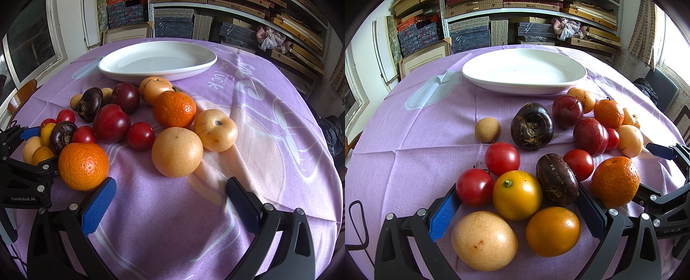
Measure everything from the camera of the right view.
The Euclidean distance from the red tomato located at (474, 187) to pixel (621, 147) measures seventeen centimetres.
The estimated depth of pixel (420, 182) from the camera is twelve centimetres.
Of the pair the red tomato located at (474, 187) and pixel (516, 107), the one farther out is pixel (516, 107).
The distance from the camera to pixel (604, 214) is six centimetres.
